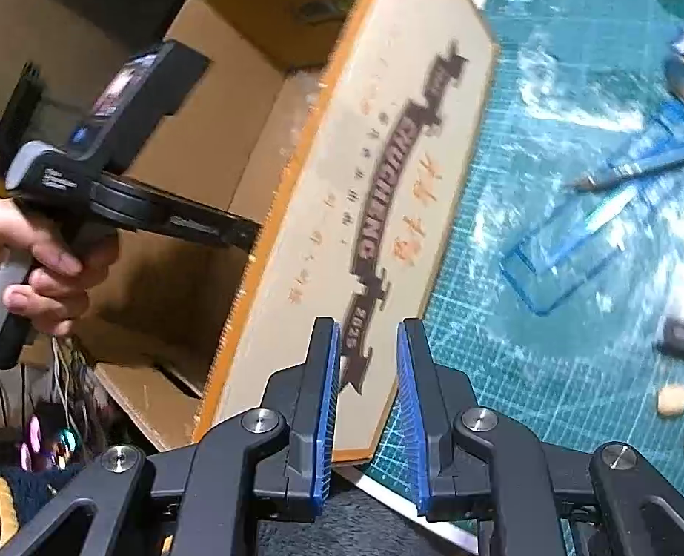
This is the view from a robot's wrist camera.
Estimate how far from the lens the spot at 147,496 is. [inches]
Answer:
Approximately 2.7 in.
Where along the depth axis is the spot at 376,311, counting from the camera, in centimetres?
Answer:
Approximately 27.4 cm.
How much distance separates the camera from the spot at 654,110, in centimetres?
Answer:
Approximately 24.8 cm.
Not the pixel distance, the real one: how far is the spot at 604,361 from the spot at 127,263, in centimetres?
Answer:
Approximately 40.6 cm.
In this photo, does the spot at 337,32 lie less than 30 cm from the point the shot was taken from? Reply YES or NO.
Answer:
NO.
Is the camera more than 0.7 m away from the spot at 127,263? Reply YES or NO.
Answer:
NO.
